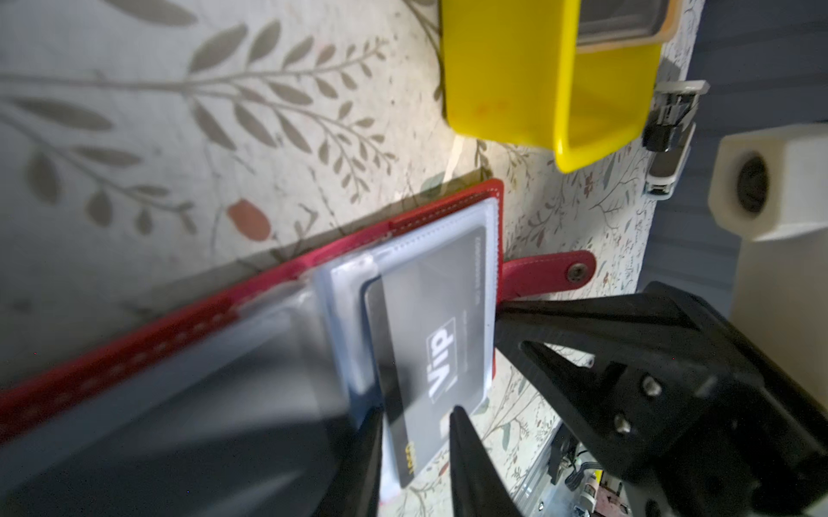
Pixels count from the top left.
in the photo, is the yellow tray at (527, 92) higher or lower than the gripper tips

higher

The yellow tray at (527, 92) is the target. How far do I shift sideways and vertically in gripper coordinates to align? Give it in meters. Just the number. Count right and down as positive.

[0.027, -0.090]

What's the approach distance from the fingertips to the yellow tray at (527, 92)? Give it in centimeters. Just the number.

1.4

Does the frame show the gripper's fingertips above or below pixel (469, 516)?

above

